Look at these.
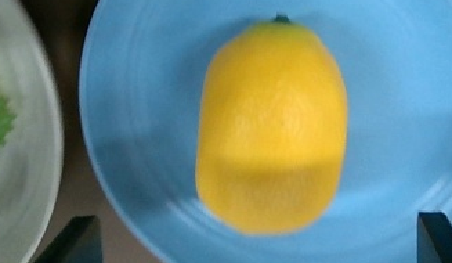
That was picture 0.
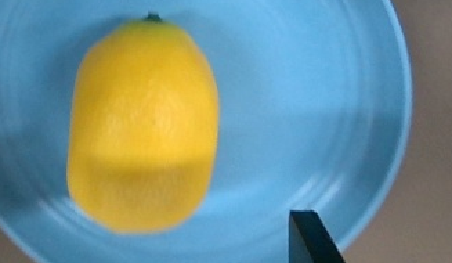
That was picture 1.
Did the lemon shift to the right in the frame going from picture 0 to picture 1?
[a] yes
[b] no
b
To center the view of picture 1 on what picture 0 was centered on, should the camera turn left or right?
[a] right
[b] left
b
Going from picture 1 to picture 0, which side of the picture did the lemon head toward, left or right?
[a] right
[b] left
a
